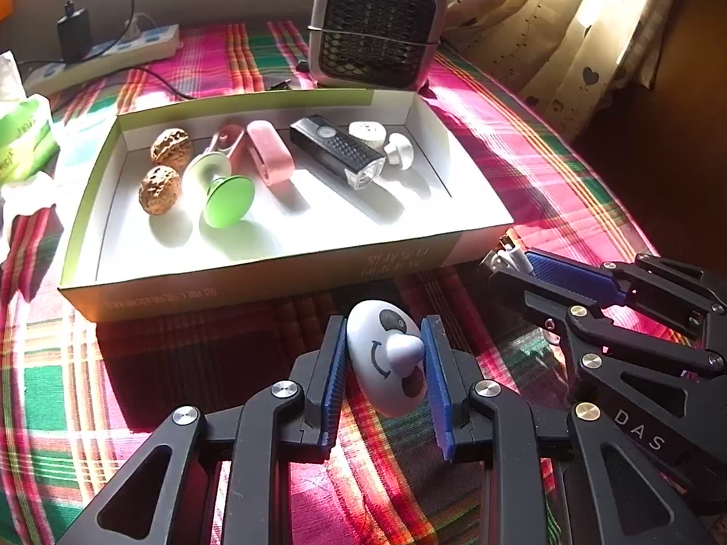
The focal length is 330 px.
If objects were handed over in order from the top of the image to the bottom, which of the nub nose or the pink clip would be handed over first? The pink clip.
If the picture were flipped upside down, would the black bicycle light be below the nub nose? Yes.
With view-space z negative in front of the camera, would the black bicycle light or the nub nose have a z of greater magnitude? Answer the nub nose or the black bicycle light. The black bicycle light.
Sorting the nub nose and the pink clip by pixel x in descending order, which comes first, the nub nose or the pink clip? The nub nose.
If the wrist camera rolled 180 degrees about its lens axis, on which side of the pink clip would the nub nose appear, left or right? Left.
